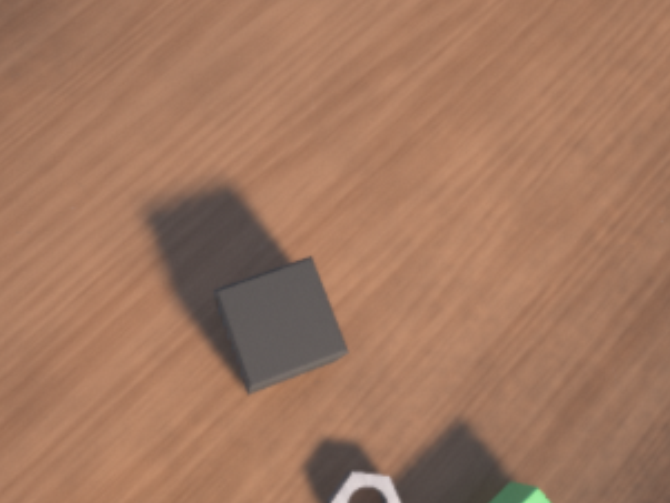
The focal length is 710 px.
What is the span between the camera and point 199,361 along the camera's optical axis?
30.1 cm

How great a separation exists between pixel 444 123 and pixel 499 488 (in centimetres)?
16.8

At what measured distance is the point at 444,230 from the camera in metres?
0.329

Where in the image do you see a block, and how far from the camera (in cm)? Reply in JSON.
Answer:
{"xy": [279, 323], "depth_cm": 26.9}

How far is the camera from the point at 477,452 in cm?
30.7

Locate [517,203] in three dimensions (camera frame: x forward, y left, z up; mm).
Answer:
(338, -87, 23)

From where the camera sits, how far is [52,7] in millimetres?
331

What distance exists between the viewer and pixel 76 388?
292 millimetres

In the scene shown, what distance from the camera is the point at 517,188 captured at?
34.0cm

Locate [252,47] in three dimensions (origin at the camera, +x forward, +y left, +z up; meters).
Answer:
(0.339, 0.040, 0.098)

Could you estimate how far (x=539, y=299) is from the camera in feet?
1.074

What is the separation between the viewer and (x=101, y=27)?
33.2 centimetres
